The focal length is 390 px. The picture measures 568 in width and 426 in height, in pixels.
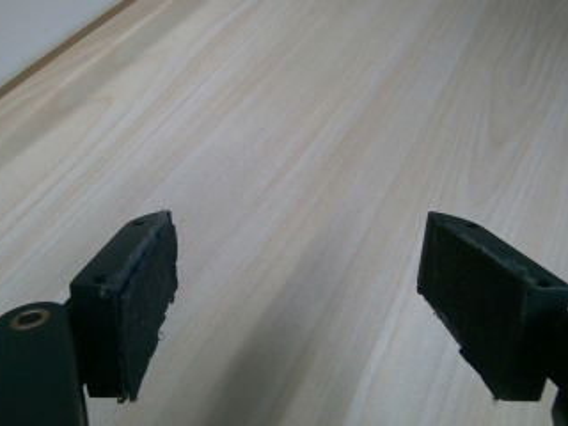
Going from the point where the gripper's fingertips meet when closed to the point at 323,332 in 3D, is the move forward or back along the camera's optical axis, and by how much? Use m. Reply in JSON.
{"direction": "forward", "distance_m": 0.032}

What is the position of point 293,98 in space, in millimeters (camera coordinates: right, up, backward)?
(5, 58, -197)

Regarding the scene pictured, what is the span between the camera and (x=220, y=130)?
180 mm

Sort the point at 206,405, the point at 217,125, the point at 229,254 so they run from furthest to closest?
the point at 217,125 > the point at 229,254 > the point at 206,405

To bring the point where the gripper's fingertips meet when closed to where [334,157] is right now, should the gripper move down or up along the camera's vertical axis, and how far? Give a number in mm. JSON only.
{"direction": "up", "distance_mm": 34}

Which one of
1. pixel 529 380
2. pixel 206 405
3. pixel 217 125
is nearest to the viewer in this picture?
pixel 529 380

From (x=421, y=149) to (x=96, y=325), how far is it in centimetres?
17.2

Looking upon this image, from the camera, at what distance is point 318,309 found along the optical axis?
0.149 meters

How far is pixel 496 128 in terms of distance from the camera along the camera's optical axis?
0.694 ft

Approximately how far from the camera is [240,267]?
5.96 inches

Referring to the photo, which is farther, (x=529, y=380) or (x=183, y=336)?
(x=183, y=336)

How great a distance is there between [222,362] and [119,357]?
0.072 metres

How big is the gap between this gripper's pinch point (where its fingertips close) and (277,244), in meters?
0.046

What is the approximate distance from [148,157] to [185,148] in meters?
0.017

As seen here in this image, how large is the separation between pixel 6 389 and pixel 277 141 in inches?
5.87

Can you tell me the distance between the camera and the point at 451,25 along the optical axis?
24.8 centimetres

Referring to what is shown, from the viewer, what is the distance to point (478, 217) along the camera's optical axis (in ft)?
0.598

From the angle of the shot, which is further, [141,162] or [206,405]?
[141,162]

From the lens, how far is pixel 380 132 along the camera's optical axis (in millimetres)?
196

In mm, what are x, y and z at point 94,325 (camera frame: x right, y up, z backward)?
(-34, -20, -66)

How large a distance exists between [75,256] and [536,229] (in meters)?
0.202

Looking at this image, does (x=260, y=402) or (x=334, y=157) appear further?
(x=334, y=157)

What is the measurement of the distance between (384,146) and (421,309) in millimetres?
80

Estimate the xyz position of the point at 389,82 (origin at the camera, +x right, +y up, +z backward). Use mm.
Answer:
(58, 72, -214)

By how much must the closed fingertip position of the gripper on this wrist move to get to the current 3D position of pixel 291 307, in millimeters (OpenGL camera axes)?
(-1, -29, -34)

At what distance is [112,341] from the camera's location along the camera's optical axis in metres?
0.067

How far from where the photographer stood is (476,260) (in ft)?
0.264
